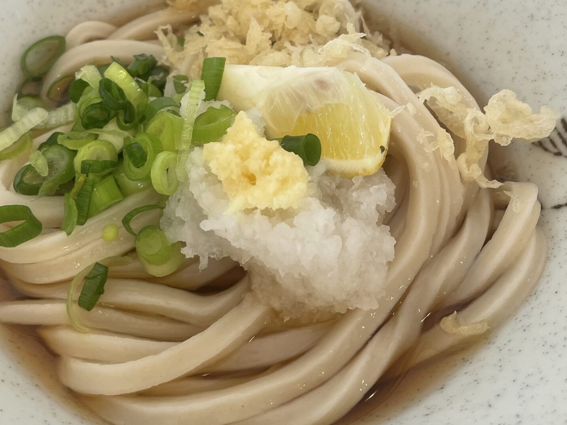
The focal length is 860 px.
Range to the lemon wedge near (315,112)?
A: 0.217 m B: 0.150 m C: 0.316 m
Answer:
A
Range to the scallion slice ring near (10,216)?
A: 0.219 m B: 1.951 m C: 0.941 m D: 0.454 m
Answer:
A
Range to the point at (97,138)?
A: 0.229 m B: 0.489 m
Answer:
A
